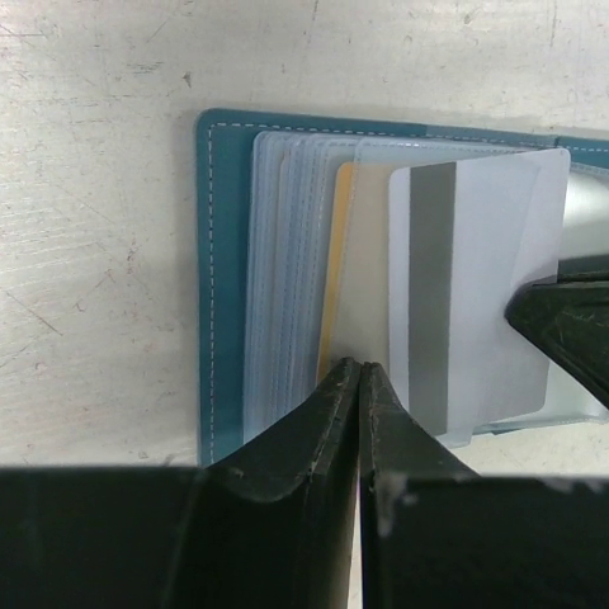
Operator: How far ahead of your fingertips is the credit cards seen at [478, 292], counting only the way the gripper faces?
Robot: 2.6 cm
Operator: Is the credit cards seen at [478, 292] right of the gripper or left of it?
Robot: right
